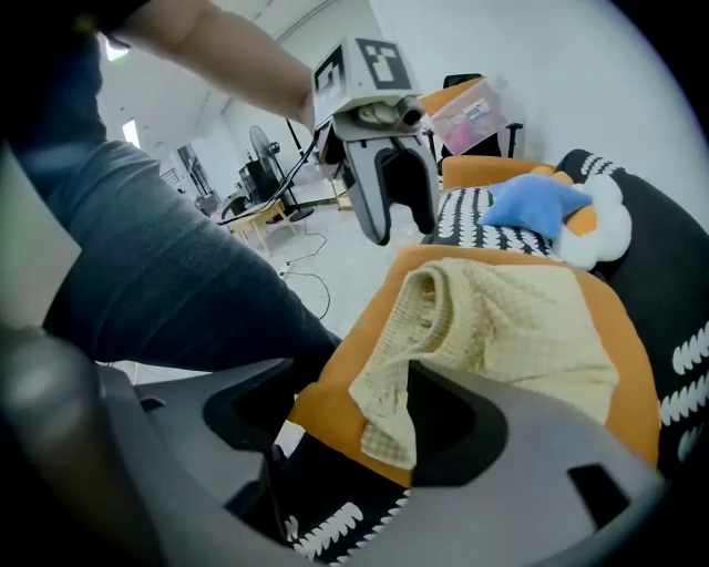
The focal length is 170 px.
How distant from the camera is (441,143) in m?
0.839

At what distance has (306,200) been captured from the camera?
2.538 m

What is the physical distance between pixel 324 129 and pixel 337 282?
101.3cm

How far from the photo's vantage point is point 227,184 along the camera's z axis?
2586 mm

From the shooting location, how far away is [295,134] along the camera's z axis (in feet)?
6.206

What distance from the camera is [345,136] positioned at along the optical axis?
0.112 meters

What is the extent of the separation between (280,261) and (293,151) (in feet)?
6.091

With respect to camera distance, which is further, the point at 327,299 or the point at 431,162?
the point at 327,299

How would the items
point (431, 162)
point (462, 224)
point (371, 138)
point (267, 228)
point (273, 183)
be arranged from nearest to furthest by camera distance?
point (371, 138), point (431, 162), point (462, 224), point (273, 183), point (267, 228)

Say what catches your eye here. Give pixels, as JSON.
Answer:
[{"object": "cube", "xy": [363, 68]}]

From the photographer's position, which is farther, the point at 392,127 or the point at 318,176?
the point at 318,176

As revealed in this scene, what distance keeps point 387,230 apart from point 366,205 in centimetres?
2.8

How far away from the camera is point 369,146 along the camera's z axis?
121mm

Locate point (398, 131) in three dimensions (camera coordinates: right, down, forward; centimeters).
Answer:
(4.3, -14.2, 12.4)

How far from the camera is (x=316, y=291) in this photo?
3.663 feet

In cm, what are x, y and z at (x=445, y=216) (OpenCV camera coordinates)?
(35.1, -24.1, 56.0)

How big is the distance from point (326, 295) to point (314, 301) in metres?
0.090

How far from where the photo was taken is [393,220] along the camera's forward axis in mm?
1478
